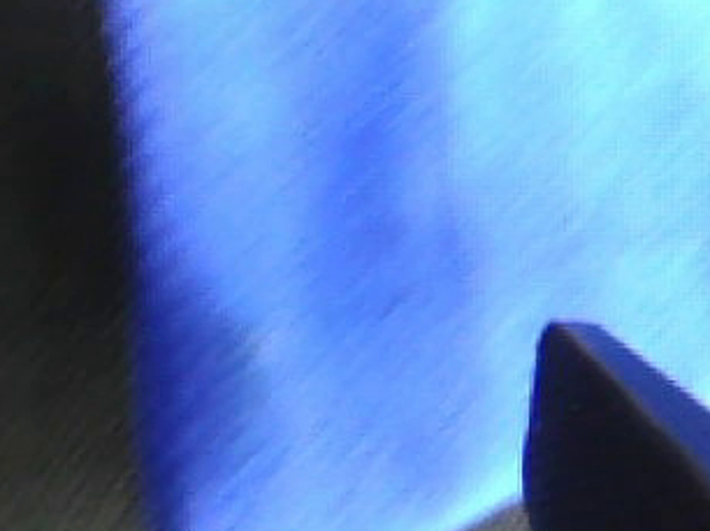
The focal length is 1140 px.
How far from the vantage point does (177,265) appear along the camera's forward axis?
0.137 m

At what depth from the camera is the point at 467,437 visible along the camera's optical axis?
6.40 inches

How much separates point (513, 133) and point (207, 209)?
0.148 ft

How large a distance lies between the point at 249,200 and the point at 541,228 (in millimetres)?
44

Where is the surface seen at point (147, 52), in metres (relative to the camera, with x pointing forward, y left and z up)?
(0.131, 0.024, 0.025)

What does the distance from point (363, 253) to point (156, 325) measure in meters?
0.029

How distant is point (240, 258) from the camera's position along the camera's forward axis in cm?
14.1

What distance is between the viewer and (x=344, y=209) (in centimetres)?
14.7

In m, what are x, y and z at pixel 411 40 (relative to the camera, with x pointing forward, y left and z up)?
(0.147, -0.008, 0.029)

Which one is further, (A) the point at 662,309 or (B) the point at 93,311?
(A) the point at 662,309

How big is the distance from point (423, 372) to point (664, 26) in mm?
61

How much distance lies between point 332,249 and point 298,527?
0.036m

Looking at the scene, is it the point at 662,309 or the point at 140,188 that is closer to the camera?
the point at 140,188

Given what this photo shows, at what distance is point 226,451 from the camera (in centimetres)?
14.6

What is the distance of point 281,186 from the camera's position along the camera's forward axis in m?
0.142

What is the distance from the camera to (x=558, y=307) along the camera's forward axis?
0.546 ft

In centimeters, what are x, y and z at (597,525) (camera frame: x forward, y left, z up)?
(11.0, -2.1, -2.3)

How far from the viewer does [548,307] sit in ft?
0.543

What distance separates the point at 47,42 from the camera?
13.0 centimetres
